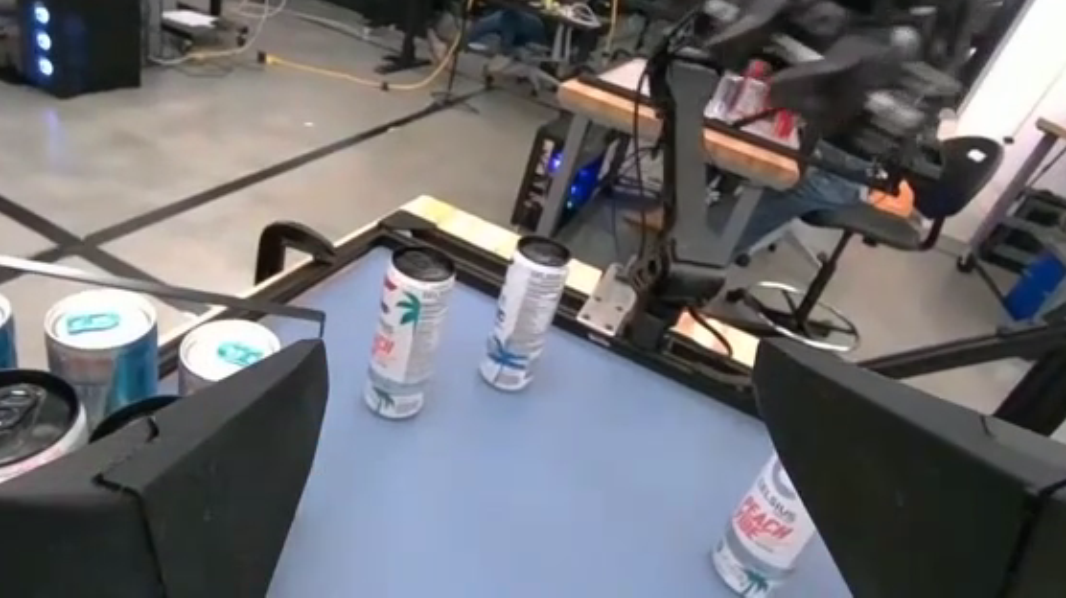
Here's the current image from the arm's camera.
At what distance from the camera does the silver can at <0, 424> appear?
257 millimetres
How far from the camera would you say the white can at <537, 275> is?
580 millimetres
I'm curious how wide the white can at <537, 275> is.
55 millimetres
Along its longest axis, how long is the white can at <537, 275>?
165 millimetres
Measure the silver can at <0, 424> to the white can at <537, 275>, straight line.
413 millimetres
